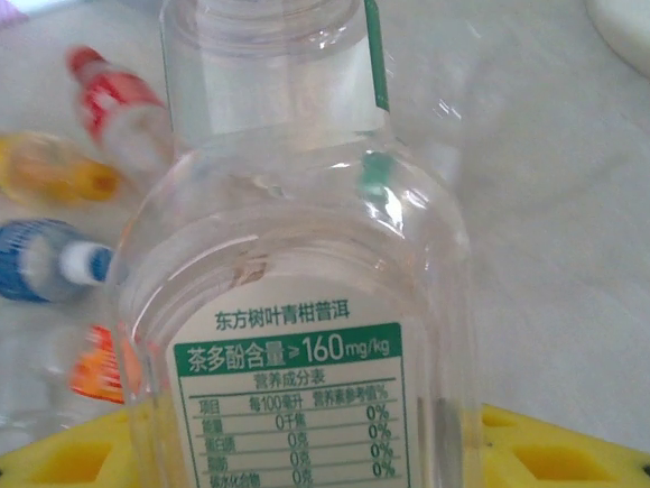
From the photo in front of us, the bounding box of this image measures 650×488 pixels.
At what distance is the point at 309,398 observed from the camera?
60 millimetres

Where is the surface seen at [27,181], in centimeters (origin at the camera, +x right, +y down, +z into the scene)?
(-24.6, -5.2, 35.4)

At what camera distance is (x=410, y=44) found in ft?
1.039

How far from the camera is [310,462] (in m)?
0.061

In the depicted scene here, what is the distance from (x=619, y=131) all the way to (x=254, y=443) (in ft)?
0.905

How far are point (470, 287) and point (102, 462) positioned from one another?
218 millimetres

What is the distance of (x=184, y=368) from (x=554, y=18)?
324 millimetres

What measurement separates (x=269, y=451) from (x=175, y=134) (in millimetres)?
323

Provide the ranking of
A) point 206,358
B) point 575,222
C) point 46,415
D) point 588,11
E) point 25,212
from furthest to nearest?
point 25,212
point 46,415
point 588,11
point 575,222
point 206,358

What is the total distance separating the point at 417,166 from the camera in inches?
11.12

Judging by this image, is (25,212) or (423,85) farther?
(25,212)

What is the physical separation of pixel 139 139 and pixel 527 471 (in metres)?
0.323

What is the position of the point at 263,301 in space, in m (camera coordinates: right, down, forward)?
(-0.008, 0.008, 0.059)

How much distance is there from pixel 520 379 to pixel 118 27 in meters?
0.476

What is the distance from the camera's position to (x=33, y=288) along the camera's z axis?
305 mm

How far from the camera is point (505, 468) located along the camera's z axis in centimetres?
6.2

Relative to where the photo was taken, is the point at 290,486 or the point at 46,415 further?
the point at 46,415

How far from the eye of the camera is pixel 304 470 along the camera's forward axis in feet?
0.199

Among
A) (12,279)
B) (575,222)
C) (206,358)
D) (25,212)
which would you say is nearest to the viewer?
(206,358)

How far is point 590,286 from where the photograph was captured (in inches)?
9.21

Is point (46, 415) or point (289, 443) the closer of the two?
point (289, 443)

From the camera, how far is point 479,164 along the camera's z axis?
10.78 inches

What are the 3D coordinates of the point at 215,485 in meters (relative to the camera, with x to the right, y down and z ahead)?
(-0.016, 0.034, 0.061)
